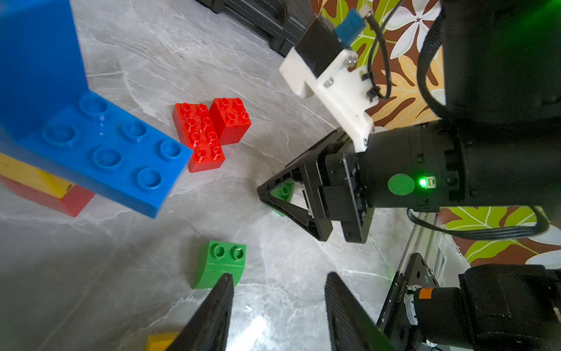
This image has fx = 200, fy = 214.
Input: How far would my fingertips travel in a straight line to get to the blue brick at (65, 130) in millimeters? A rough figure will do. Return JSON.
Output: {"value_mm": 106}
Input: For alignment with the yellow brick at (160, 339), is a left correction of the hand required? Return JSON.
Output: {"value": true}
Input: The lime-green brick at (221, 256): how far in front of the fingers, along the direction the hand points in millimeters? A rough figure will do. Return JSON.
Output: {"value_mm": 45}
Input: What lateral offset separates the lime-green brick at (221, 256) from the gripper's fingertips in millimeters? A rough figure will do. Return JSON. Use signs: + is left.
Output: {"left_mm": 44}
